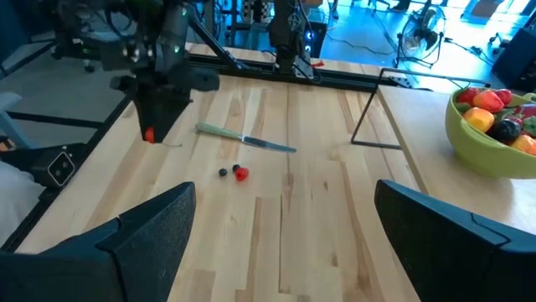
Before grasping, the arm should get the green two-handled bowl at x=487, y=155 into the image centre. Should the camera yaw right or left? right
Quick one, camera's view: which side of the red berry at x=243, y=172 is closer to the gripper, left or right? right
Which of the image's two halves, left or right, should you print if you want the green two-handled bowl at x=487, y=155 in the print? right
